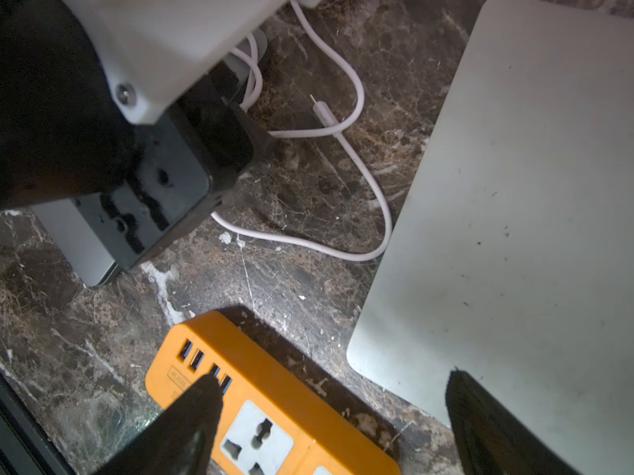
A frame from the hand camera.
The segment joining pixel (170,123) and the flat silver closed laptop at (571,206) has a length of 7.0 in.
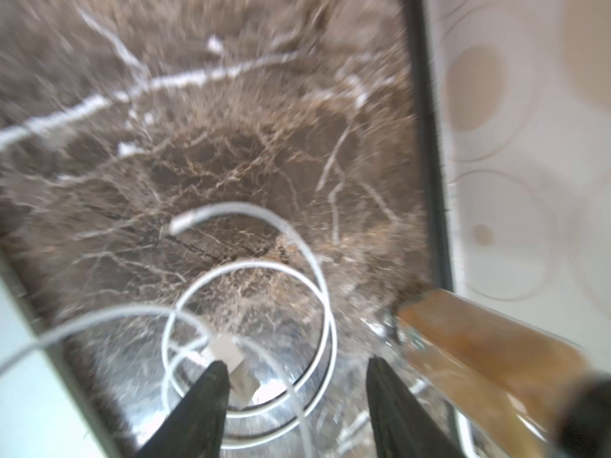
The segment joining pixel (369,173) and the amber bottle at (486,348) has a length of 4.2 in.
